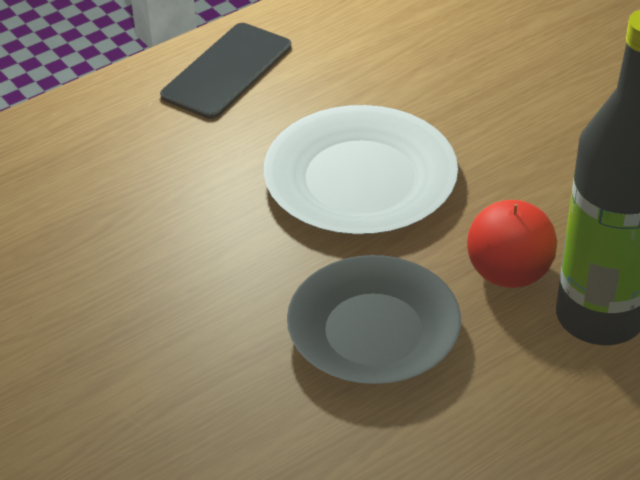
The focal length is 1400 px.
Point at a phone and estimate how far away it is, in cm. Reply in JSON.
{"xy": [225, 70], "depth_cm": 143.8}
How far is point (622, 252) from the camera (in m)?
1.093
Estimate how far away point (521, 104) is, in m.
1.400
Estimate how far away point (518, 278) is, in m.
1.183
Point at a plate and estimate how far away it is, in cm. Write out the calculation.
Location: (360, 169)
Endpoints: (264, 169), (457, 169)
Size in the image = 457 − 264 = 193 px
Actual size ≈ 18.0 cm
Distance = focal length × actual size ÷ size in the image = 1400 × 18.0 ÷ 193 = 130.6 cm
